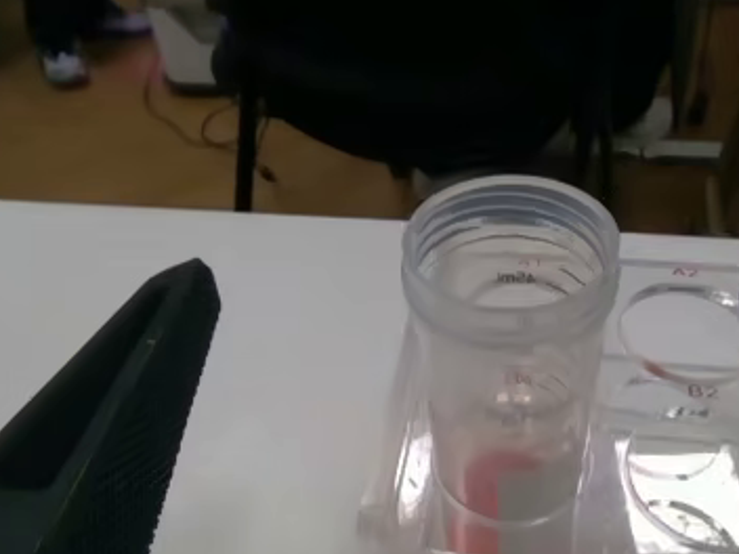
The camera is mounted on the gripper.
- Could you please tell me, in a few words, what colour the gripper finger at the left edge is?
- It is black
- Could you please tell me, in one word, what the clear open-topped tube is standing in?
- Rack
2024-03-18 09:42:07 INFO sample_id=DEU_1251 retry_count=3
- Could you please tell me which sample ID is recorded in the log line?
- DEU_1251
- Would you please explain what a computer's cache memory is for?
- Cache memory keeps frequently used data close to the processor so that it can be accessed more quickly.
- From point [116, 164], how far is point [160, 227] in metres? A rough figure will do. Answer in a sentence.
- Measured in 3D, the distance from point [116, 164] to point [160, 227] is 1.6 metres.
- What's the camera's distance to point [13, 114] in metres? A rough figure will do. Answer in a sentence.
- Looking through the camera, point [13, 114] is about 2.0 metres away.
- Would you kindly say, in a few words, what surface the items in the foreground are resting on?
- A white tabletop
